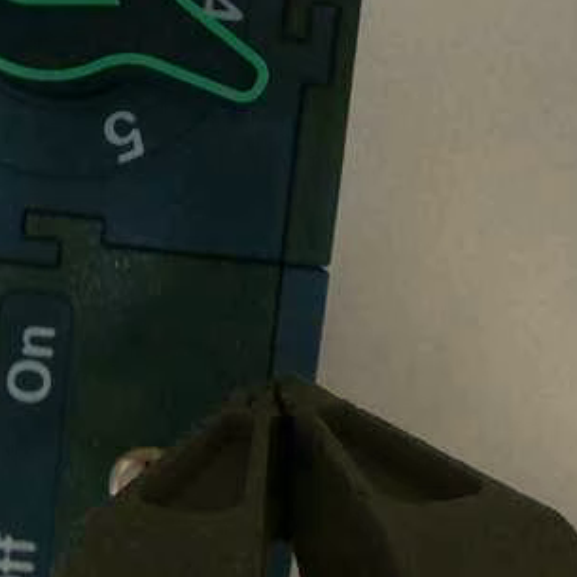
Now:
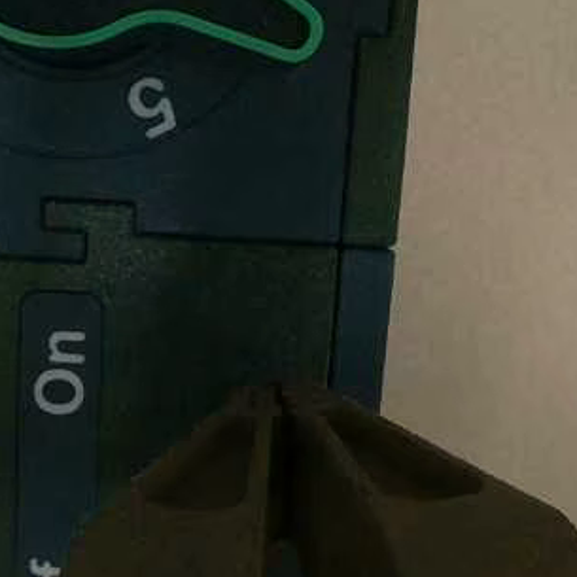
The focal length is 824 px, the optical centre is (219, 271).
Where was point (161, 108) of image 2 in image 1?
[132, 137]
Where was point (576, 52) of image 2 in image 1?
[509, 114]
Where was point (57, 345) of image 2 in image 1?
[30, 339]
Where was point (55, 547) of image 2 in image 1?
[18, 525]
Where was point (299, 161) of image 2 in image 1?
[248, 189]
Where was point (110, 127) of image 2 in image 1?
[87, 151]
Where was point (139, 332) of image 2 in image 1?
[102, 330]
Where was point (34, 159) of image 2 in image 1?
[20, 176]
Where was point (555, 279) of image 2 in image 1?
[487, 317]
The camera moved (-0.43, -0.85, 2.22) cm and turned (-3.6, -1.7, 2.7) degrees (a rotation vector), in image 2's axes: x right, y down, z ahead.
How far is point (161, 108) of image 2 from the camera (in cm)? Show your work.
Same point in image 1: (132, 137)
Lens distortion: small
With the camera's turn undone = (132, 137) rotated by (3.6, 1.7, -2.7) degrees = (148, 87)
Shift in y = 87 - 108 = -21 px
Pixels from centre = 87 - 271 = -184 px
Depth = (focal length * move down - pixels from centre * move ahead) / shift = (824 * (-0.85) - (-184) * 2.22) / (-21) = (-700.4 - (-408.48)) / (-21) = -291.92 / (-21) = 13.9 cm
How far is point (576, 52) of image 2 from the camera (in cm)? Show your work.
Same point in image 1: (509, 114)
Lens distortion: small
With the camera's turn undone = (509, 114) rotated by (3.6, 1.7, -2.7) degrees = (532, 43)
Shift in x = 532 - 576 = -44 px
Pixels from centre = 532 - 219 = 313 px
Depth = (focal length * move right - pixels from centre * move ahead) / shift = (824 * (-0.43) - 313 * 2.22) / (-44) = (-354.32 - 694.86) / (-44) = -1049.18 / (-44) = 23.8 cm
